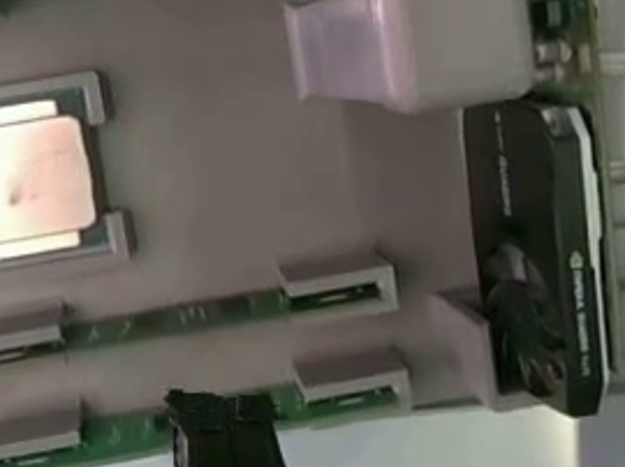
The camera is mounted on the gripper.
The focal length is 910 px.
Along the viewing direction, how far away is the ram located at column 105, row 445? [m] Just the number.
0.302
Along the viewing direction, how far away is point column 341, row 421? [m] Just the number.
0.315
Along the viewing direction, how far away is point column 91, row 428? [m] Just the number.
0.310
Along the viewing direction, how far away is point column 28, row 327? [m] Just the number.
0.288
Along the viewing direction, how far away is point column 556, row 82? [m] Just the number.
0.261
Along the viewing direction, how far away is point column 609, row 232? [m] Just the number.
0.264
